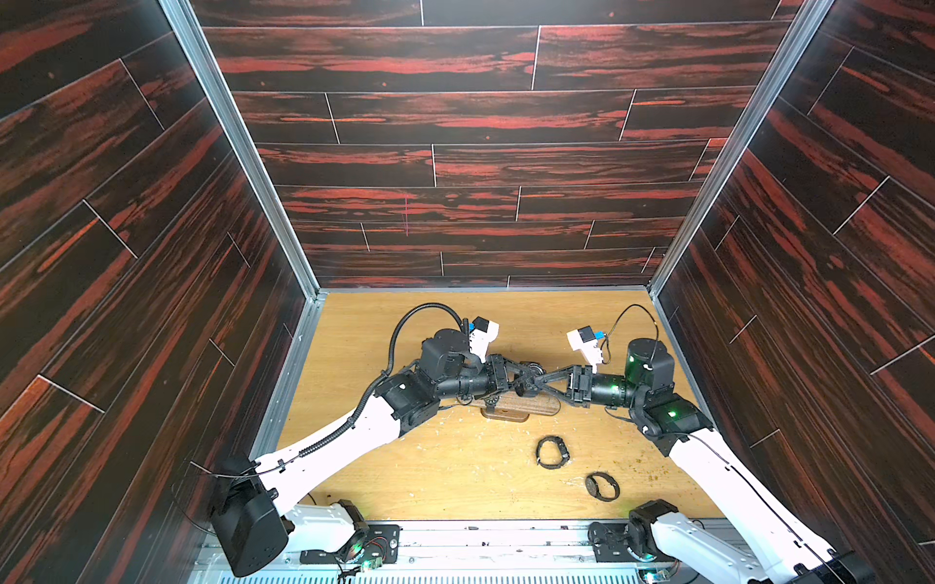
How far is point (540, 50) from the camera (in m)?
0.715
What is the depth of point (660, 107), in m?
0.804
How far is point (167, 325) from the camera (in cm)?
66.5
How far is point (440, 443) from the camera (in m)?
0.894
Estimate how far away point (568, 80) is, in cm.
75.2
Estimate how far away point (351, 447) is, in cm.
47.2
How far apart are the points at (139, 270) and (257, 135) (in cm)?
44.5
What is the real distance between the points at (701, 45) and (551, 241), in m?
0.525
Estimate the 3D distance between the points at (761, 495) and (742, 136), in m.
0.811
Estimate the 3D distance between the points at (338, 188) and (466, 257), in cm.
41.3
